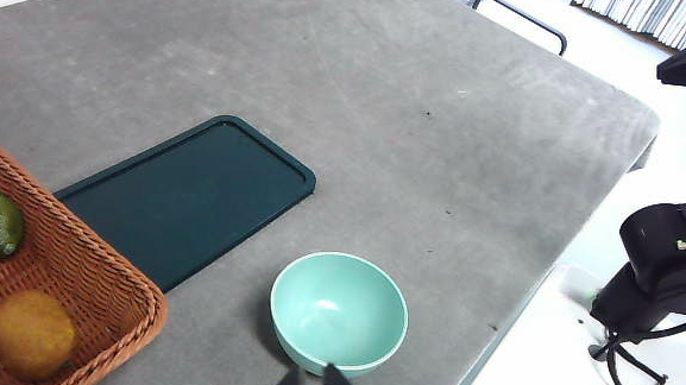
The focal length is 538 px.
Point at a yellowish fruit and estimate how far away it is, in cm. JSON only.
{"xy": [32, 333], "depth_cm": 39.5}
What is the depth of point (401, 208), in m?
0.637
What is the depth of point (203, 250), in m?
0.538
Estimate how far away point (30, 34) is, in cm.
72.6
